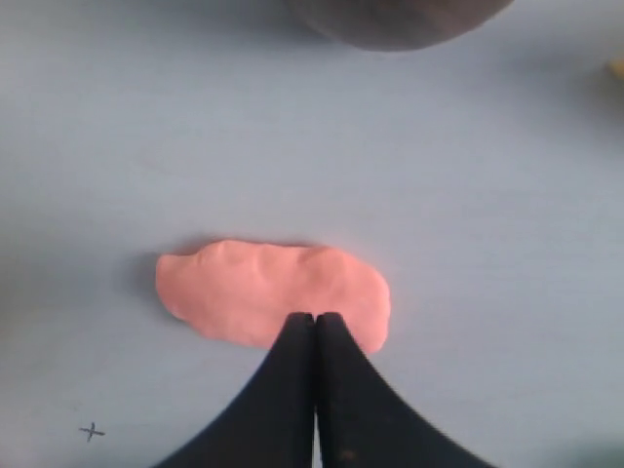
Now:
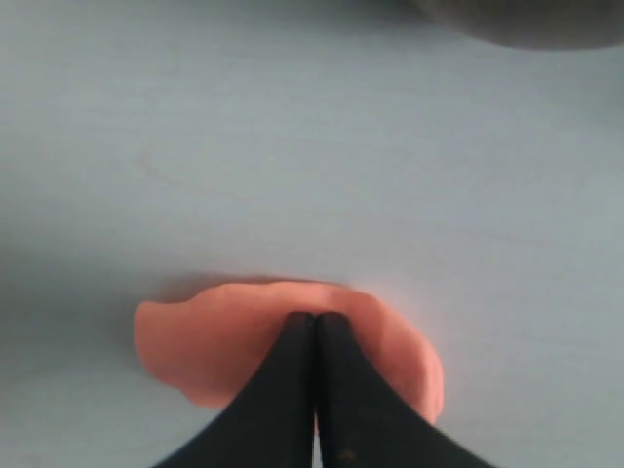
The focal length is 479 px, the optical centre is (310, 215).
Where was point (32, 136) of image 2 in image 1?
[79, 154]
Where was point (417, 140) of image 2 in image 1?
[335, 134]
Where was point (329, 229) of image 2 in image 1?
[284, 200]
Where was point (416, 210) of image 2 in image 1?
[341, 181]
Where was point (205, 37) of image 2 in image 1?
[189, 78]
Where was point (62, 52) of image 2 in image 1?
[97, 96]
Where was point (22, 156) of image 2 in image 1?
[73, 168]
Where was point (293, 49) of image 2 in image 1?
[247, 81]
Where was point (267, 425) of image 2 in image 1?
on the gripper
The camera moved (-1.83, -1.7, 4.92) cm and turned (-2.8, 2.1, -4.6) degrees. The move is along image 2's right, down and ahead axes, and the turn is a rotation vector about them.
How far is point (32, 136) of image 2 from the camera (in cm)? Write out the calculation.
In image 1: (79, 154)
Lens distortion: small
Without the rotation = (79, 154) rotated by (2.8, -2.1, 4.6) degrees = (62, 109)
Parallax in x = 62 - 32 = 30 px
Pixels from centre = 62 - 310 = -248 px
Depth = (focal length · move right - pixels from centre · move ahead) / parallax = (479 · (-1.83) - (-248) · 4.92) / 30 = (-876.57 - (-1220.16)) / 30 = 343.59 / 30 = 11.5 cm
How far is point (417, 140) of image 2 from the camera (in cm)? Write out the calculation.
In image 1: (335, 134)
Lens distortion: small
Without the rotation = (335, 134) rotated by (2.8, -2.1, 4.6) degrees = (325, 111)
Parallax in x = 325 - 417 = -92 px
Pixels from centre = 325 - 310 = 15 px
Depth = (focal length · move right - pixels from centre · move ahead) / parallax = (479 · (-1.83) - 15 · 4.92) / (-92) = (-876.57 - 73.8) / (-92) = -950.37 / (-92) = 10.3 cm
